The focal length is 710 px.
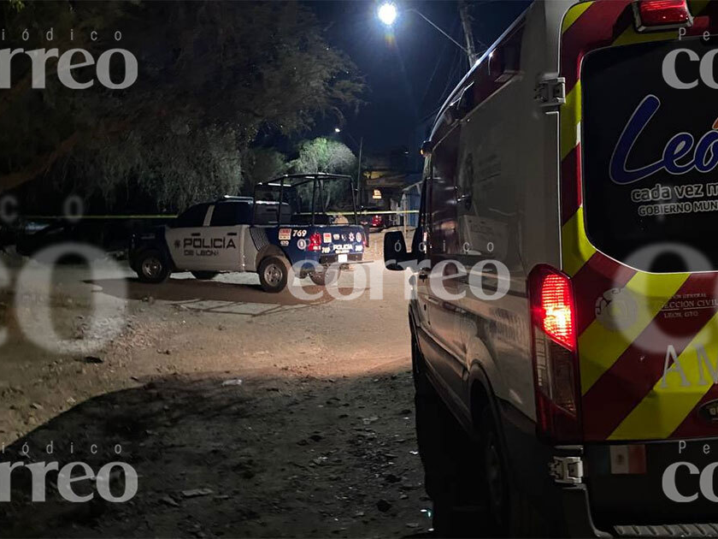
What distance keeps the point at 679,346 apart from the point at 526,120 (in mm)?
1105

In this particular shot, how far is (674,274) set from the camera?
269 centimetres

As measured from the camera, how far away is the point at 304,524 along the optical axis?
4204mm

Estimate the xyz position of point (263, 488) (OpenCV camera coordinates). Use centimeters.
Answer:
(-63, 146, 478)

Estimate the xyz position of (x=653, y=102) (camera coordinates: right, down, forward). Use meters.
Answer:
(1.16, -0.66, 2.75)

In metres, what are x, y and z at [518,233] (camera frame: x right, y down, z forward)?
(0.70, -0.16, 3.10)

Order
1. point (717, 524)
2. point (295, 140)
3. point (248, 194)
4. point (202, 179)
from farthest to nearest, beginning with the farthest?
point (295, 140) → point (248, 194) → point (202, 179) → point (717, 524)

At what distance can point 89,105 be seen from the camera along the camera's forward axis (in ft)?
35.6

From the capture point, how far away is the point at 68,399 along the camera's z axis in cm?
676

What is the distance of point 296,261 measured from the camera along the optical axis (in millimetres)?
14333

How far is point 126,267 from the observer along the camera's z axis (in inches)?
783

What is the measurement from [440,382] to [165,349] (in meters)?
5.12

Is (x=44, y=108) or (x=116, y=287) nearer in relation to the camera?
(x=44, y=108)

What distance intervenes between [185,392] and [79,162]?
15.5m

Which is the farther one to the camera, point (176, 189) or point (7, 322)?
point (176, 189)

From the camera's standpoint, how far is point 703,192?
8.93ft

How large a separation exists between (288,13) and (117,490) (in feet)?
29.2

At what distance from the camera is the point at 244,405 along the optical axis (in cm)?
680

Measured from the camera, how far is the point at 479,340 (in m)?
3.78

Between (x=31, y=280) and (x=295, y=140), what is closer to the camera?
(x=31, y=280)

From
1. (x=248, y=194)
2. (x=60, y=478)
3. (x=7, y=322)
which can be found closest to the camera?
(x=60, y=478)

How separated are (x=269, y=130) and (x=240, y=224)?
9.42 feet

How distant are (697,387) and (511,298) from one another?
0.86m
